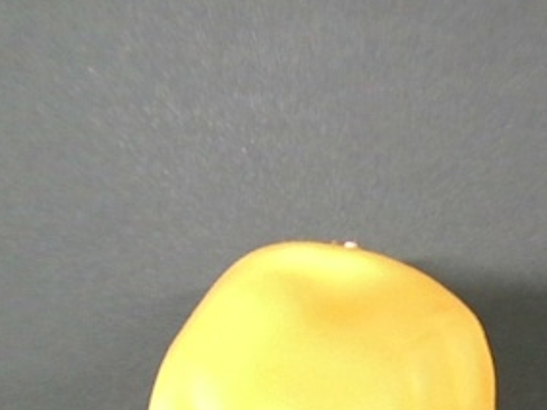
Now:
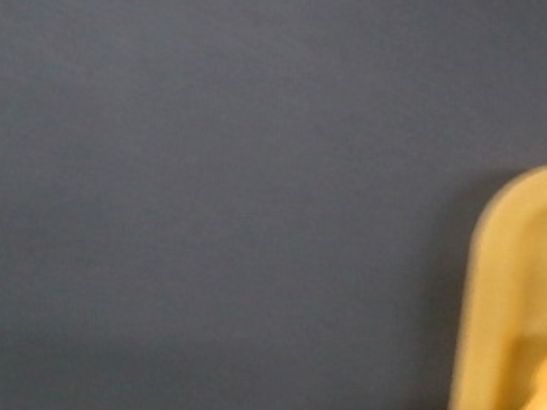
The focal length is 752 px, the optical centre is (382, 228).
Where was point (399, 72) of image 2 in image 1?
out of view
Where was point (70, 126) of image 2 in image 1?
out of view
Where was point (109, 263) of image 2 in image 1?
out of view
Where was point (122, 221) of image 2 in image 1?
out of view
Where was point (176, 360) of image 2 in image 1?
out of view
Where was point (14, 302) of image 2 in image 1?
out of view
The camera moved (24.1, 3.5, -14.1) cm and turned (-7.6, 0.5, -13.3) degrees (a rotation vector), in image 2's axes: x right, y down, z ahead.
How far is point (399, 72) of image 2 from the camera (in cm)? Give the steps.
In image 1: out of view, so can't triangulate
Depth by eye ≈ 30.8 cm
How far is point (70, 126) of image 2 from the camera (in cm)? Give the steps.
In image 1: out of view, so can't triangulate
Depth by eye ≈ 32.1 cm
